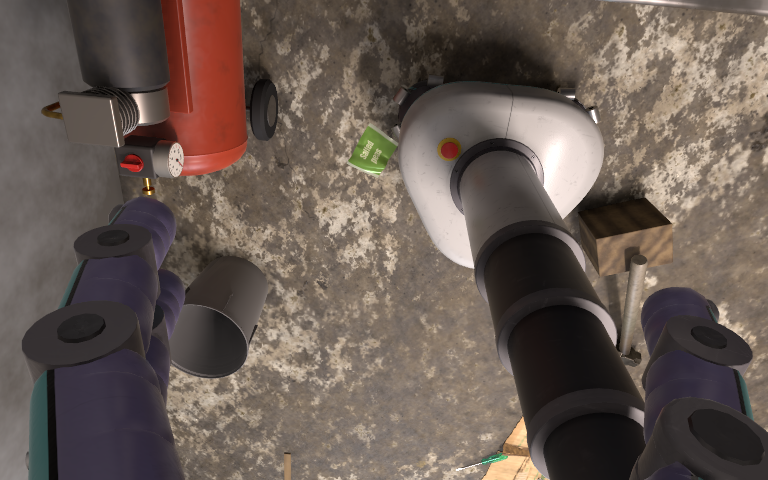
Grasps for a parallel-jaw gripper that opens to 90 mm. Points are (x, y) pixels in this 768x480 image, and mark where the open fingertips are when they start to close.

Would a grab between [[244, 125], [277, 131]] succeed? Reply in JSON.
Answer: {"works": true}

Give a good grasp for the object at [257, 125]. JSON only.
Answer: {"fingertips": [[244, 111], [277, 112]]}

